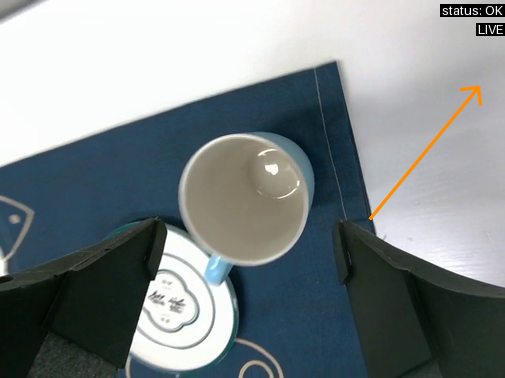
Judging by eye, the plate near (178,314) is 344 mm from the camera.
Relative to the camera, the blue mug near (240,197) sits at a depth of 255 mm.
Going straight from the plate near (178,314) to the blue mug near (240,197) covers 178 mm.
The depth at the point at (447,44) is 229 mm.
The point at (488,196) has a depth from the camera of 244 mm.
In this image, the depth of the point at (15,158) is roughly 363 mm.
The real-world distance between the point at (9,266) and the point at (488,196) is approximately 546 mm.
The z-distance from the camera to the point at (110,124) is 319 mm.
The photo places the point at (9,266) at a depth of 405 mm.
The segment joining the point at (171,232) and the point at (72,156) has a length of 144 mm.
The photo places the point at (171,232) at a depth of 314 mm.
